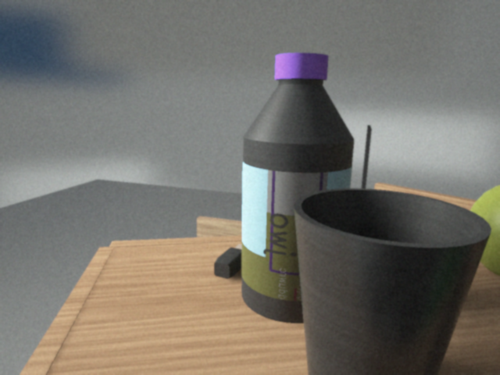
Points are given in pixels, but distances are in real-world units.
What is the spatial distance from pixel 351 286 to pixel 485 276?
210 mm

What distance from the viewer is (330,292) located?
0.411 ft

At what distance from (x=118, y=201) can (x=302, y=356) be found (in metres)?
4.935

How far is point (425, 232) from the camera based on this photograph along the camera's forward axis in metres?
0.160

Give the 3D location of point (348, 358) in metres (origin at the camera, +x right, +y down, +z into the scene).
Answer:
(0.037, 0.064, 0.129)

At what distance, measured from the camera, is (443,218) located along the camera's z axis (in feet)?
0.499

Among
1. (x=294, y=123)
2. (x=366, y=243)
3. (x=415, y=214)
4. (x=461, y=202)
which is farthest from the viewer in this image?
(x=461, y=202)

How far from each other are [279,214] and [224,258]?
0.275 feet

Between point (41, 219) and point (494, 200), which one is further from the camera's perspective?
point (41, 219)

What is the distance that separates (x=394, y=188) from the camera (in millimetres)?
537

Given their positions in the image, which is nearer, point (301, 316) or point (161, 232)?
point (301, 316)

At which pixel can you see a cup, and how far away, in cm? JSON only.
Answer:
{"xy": [381, 281], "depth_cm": 11.2}

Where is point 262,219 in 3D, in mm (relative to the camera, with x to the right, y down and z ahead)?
(7, 18, 198)

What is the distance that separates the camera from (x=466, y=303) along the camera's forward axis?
229 millimetres

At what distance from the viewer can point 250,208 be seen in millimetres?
204

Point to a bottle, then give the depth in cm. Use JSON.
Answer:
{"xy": [283, 172], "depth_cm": 18.5}

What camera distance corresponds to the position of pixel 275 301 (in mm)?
205

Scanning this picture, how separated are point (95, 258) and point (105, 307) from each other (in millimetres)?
76

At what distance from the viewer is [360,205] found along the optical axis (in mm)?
173
